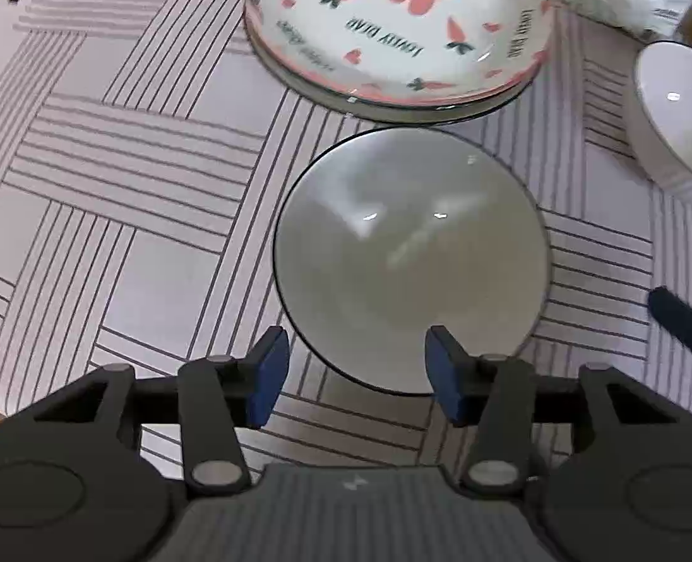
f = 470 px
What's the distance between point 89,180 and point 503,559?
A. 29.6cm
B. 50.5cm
A
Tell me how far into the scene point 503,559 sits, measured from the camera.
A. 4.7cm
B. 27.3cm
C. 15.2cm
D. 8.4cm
A
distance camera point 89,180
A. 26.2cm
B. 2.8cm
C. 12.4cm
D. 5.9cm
A
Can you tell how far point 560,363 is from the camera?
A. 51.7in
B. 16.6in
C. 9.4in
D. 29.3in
C
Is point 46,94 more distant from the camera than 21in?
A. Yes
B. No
B
